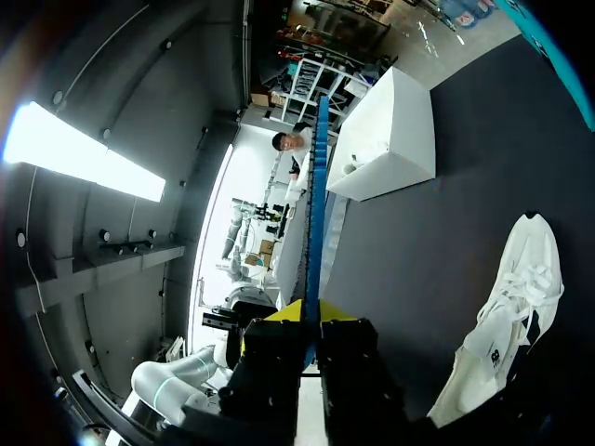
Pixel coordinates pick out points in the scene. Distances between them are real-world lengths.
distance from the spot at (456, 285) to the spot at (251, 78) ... 541 centimeters.
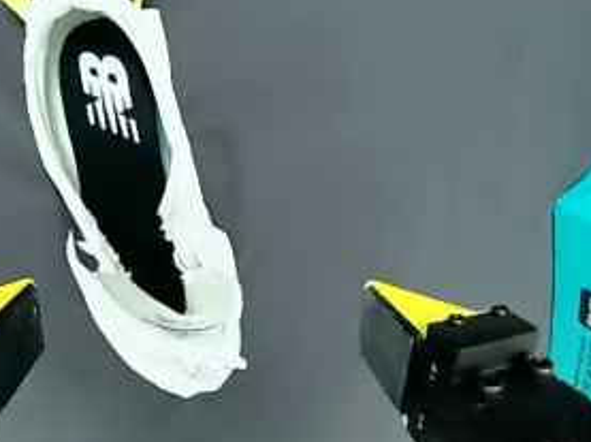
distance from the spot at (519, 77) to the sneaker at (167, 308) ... 38 centimeters.
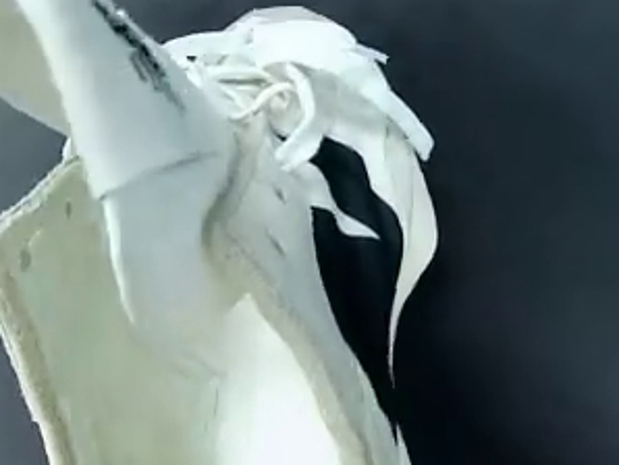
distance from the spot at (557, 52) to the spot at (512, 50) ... 3 centimeters.
